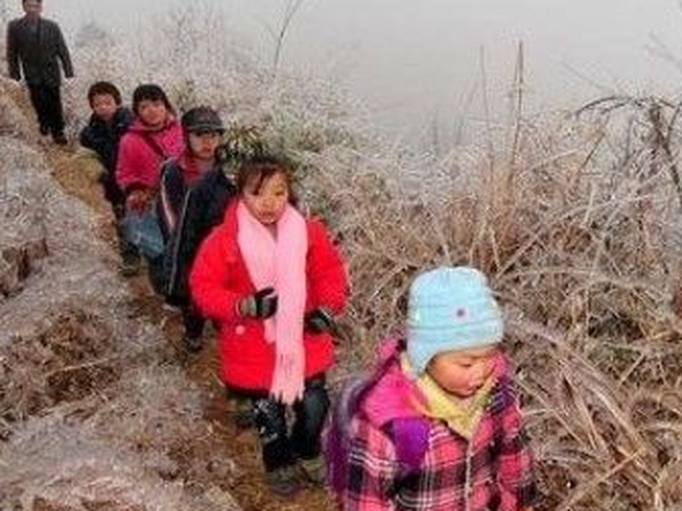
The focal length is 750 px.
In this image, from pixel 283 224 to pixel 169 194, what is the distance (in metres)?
1.15

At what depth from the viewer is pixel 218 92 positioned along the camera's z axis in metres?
9.73

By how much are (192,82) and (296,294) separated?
7851mm

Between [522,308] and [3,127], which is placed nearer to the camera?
[522,308]

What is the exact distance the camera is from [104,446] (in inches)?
116

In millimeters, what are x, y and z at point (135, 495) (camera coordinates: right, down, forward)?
(-695, 810, 2577)

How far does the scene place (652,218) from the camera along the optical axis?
3880 millimetres

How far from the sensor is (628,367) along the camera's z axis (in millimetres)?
3386

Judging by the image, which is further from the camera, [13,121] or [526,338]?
[13,121]

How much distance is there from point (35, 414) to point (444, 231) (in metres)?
2.36

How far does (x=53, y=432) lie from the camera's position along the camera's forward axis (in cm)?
301

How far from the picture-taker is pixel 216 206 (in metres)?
3.47

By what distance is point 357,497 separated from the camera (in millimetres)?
2016

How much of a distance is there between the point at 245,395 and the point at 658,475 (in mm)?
1599

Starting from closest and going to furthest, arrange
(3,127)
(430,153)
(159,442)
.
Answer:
(159,442) → (430,153) → (3,127)

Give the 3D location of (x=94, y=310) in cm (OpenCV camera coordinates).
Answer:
(-127, 28, 389)

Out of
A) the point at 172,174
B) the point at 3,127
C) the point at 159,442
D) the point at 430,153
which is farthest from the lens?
the point at 3,127

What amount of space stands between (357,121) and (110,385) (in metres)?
5.62

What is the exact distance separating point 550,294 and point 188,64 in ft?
31.0

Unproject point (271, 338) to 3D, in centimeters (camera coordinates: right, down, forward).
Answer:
(-27, 32, 292)

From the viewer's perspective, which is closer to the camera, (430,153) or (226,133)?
(226,133)

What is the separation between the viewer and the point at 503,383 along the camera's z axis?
2.22m

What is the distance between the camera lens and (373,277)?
4567mm
